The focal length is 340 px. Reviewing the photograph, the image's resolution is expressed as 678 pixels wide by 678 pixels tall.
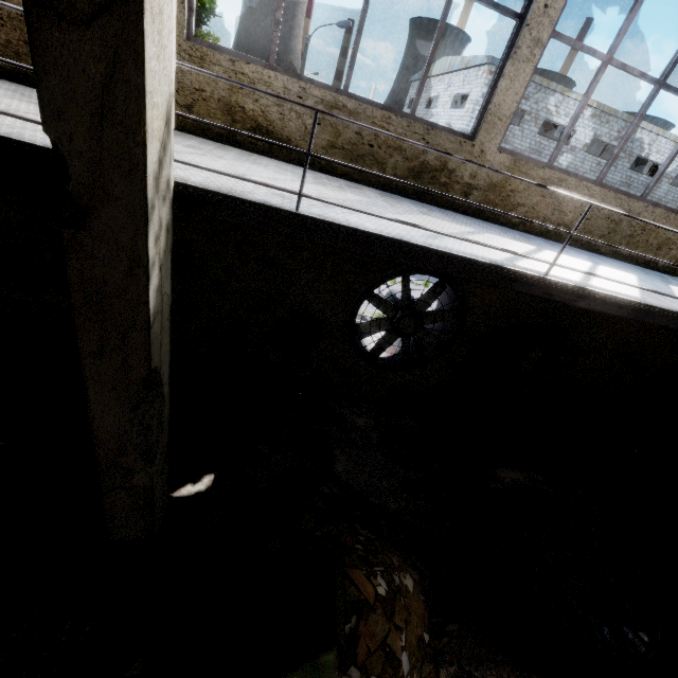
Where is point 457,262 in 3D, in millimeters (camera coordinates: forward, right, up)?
(3020, 1052, 684)

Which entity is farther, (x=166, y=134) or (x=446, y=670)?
(x=446, y=670)

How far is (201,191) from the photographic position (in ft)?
7.85

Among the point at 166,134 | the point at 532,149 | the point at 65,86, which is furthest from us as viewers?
the point at 532,149

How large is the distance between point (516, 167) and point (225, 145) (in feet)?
13.3

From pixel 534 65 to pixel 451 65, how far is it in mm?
30875

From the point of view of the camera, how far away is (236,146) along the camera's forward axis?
14.4ft

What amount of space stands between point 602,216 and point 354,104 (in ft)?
14.2

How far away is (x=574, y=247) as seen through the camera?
18.7 feet

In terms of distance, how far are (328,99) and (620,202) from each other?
4778 millimetres

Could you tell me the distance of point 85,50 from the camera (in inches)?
59.6

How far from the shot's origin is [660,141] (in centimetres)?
2641

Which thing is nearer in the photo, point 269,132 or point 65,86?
point 65,86

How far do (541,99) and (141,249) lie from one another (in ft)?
103

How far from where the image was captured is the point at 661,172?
5.22 m

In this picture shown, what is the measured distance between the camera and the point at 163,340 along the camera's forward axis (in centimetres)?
271

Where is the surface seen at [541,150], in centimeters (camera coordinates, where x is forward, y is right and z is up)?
(2591, 1550, 1437)

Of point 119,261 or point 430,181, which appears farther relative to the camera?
point 430,181

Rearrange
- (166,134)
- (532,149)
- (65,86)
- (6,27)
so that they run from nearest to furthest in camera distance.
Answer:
(65,86)
(166,134)
(6,27)
(532,149)

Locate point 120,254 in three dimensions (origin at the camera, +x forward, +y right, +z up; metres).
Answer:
(2.03, -1.31, 0.50)

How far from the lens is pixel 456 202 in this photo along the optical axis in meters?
5.09

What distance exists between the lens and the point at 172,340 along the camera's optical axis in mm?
5910

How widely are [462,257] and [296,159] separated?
2896 millimetres
